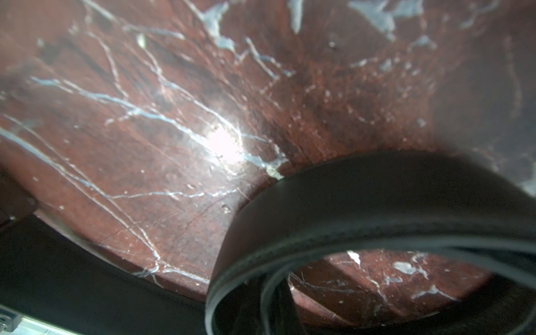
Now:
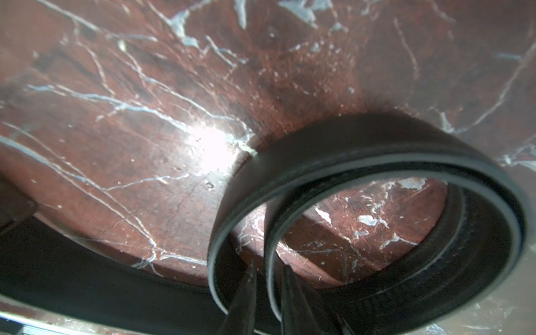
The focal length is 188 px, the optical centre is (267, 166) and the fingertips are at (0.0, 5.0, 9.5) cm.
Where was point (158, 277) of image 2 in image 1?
[158, 288]
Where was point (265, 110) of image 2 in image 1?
[305, 134]
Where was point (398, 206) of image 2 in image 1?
[446, 259]
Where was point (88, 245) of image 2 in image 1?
[89, 248]
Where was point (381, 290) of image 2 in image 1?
out of view
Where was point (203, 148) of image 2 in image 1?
[224, 167]
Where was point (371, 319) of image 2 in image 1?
out of view
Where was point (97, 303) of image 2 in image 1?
[90, 315]
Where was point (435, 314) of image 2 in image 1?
out of view
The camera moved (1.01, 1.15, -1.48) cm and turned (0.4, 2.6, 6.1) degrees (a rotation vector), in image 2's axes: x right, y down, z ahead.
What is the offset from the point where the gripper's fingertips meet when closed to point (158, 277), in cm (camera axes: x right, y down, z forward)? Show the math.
Same point in image 1: (158, 288)
Lens distortion: small
Without the rotation = (158, 288) rotated by (-0.4, -2.6, -6.1) degrees = (160, 305)
Parallax in y = 305 - 277 = 28 px
Pixels from centre = 305 - 166 = 139 px
Depth = (focal length * move down - pixels from centre * move ahead) / parallax = (188 * 1.15 - 139 * (-1.48)) / 28 = (216.2 - (-205.72)) / 28 = 421.92 / 28 = 15.1 cm
Right of the camera: about -8.8 cm
Down from the camera: about 8.4 cm
From the fingertips = (right, down, depth) - fingertips = (-8.8, 8.4, 15.1) - (0.0, 5.0, 9.5) = (-8.8, 3.4, 5.6) cm
Between the fingers? no
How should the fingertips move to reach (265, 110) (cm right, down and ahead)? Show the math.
Same point in image 1: (305, 134)
Lens distortion: small
Without the rotation = (305, 134) rotated by (-0.4, -2.6, -6.1) degrees = (293, 132)
Parallax in x = 293 - 265 = 28 px
Pixels from centre = 293 - 267 = 26 px
Depth = (focal length * move right - pixels from centre * move ahead) / parallax = (188 * 1.01 - 26 * (-1.48)) / 28 = (189.88 - (-38.48)) / 28 = 228.36 / 28 = 8.2 cm
Right of the camera = (x - centre x) * depth / focal length = (265 - 267) * 8.2 / 188 = -0.1 cm
Down from the camera = (y - centre y) * depth / focal length = (110 - 166) * 8.2 / 188 = -2.4 cm
From the fingertips = (right, down, depth) - fingertips = (-0.1, -2.4, 8.2) - (0.0, 5.0, 9.5) = (-0.1, -7.4, -1.3) cm
Between the fingers? no
